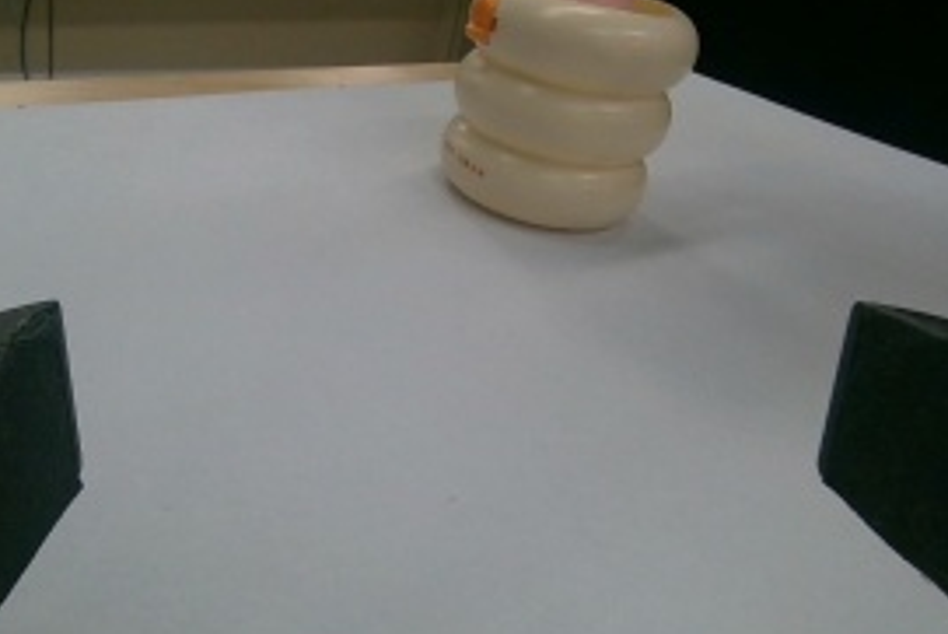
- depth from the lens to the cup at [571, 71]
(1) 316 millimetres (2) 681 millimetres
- (1) 316 millimetres
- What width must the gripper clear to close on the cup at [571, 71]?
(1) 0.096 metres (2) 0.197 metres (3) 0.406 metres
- (1) 0.096 metres
